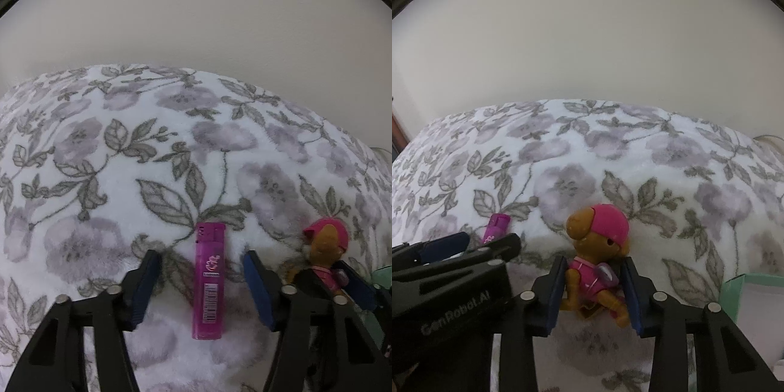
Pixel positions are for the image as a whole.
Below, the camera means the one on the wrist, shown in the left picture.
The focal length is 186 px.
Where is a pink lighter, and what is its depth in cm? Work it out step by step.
Location: (208, 281)
Edge pixels: (194, 280), (224, 281)
Size in pixels = sqrt((224 - 194)**2 + (281 - 280)**2) = 30 px
Actual size ~ 1.9 cm
Depth = focal length * actual size / size in pixels = 186 * 1.9 / 30 = 11.8 cm
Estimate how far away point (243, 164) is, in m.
0.164
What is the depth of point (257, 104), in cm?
21.1
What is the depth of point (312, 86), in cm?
21.9
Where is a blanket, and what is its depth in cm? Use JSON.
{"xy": [110, 181], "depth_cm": 14.3}
